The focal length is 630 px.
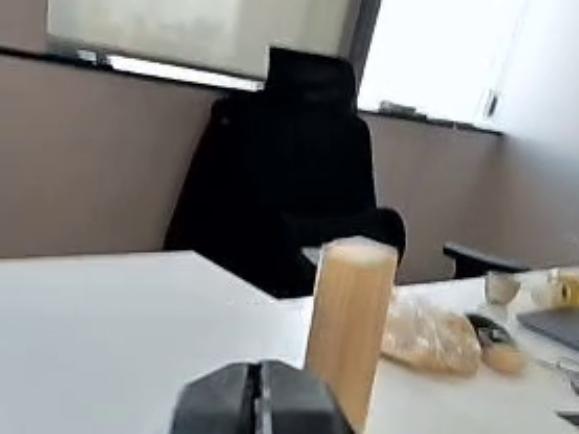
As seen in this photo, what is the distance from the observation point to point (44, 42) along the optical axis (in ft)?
4.544

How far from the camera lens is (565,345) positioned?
0.861 m

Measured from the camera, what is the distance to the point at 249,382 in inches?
3.28

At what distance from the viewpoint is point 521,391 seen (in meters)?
0.702

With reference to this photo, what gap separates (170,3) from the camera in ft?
5.530

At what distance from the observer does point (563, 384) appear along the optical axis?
73.9cm

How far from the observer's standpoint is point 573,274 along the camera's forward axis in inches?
41.83
